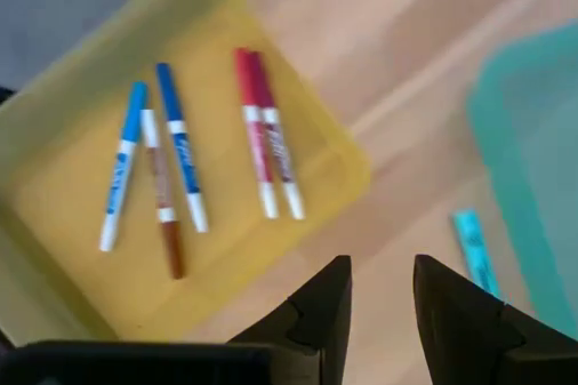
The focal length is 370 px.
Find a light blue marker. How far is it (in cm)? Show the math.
Pixel: (130, 130)
Edges: (103, 251), (142, 83)
Size in pixels = sqrt((142 - 103)^2 + (251 - 83)^2) = 172 px
Actual size: about 13.6 cm
Distance from the camera = focal length * actual size / size in pixels = 370 * 13.6 / 172 = 29.3 cm
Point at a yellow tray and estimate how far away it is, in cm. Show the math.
Pixel: (57, 290)
Edges: (46, 73), (227, 299)
Size in pixels = sqrt((227 - 46)^2 + (299 - 73)^2) = 290 px
Actual size: about 20.5 cm
Distance from the camera = focal length * actual size / size in pixels = 370 * 20.5 / 290 = 26.2 cm
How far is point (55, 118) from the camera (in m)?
0.269
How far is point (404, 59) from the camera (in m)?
0.305
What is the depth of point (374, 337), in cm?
30.3
